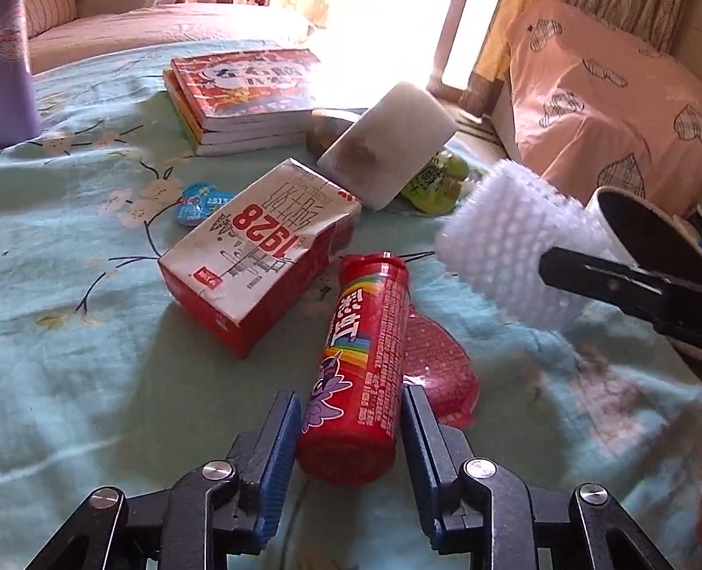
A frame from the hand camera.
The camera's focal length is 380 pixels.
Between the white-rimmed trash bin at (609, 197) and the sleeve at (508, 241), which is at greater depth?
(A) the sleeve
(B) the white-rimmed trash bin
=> B
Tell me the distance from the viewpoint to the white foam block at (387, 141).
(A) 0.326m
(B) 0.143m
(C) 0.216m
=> C
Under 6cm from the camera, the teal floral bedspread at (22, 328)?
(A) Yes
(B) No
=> B
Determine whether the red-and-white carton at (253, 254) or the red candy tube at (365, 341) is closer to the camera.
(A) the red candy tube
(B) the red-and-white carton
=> A
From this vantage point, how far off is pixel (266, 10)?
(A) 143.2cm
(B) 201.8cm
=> A
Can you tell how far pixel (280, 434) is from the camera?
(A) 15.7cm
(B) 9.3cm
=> B
